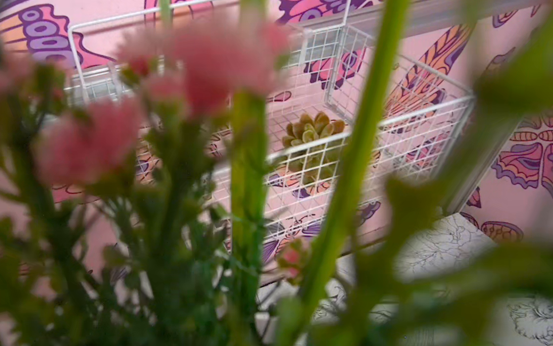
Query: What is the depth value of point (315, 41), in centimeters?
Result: Approx. 37.3 cm.
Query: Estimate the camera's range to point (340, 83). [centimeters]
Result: Approx. 45.3 cm.
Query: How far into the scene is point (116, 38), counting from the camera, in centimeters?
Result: Approx. 28.4 cm.
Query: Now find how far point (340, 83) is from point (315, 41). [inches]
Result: Approx. 3.6 in.
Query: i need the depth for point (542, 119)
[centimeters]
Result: Approx. 66.4 cm.
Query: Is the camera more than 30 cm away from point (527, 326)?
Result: Yes.
